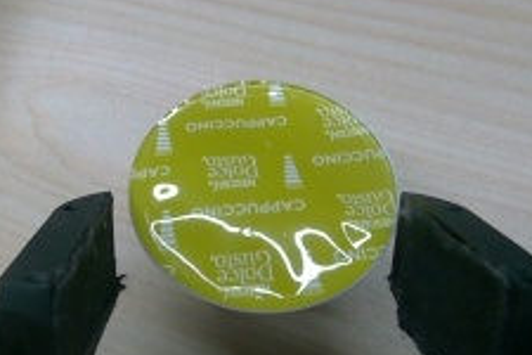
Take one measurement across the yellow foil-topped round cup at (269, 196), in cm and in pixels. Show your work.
Actual size ~ 4.4 cm
Opposite edges: (131, 196), (396, 196)
Size in pixels = 396 - 131 = 265 px
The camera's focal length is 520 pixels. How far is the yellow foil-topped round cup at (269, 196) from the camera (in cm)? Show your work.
Distance from the camera = focal length * actual size / size in pixels = 520 * 4.4 / 265 = 8.6 cm
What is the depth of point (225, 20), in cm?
16.3
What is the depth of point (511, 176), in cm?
13.6
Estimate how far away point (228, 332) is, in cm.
12.6
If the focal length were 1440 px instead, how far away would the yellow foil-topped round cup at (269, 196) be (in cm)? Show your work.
Distance from the camera = focal length * actual size / size in pixels = 1440 * 4.4 / 265 = 23.9 cm
